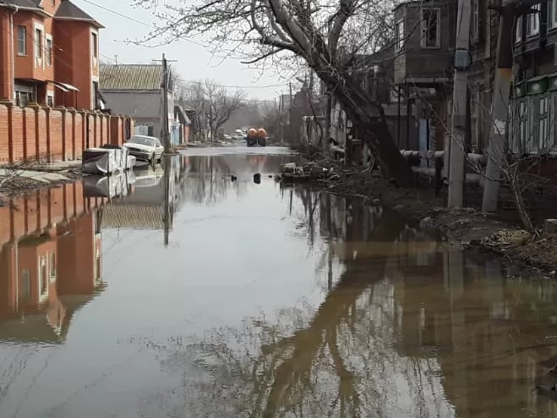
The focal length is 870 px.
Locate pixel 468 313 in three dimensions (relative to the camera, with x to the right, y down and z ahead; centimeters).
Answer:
(188, 103, 863)

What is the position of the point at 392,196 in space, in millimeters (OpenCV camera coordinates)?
(2947, -319, 22487)

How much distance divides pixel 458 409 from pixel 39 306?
482cm

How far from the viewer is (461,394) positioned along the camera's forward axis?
19.8 feet

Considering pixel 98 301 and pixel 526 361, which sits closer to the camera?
pixel 526 361

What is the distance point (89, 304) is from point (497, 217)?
8.98 meters

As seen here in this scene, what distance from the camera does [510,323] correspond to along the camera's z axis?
8121mm

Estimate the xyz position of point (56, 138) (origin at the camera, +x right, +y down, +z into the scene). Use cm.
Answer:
(-960, -306, 3785)

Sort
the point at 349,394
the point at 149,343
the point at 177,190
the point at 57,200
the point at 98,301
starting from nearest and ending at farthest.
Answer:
1. the point at 349,394
2. the point at 149,343
3. the point at 98,301
4. the point at 57,200
5. the point at 177,190

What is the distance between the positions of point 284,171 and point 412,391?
2732cm

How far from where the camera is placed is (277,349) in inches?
286

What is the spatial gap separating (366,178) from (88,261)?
17463 millimetres

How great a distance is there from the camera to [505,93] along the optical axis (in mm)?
14918

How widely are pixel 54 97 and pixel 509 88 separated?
1495 inches

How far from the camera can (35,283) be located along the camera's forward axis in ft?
33.7

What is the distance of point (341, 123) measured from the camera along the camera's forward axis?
50.2 m

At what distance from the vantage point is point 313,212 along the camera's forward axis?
20.0m

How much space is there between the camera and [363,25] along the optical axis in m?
31.6

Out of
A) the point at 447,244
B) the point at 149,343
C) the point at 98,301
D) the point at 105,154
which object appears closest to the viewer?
the point at 149,343

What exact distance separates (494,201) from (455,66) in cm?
277

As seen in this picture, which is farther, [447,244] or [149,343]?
[447,244]

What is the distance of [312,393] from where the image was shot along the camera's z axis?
6.06m

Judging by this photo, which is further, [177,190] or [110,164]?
[110,164]
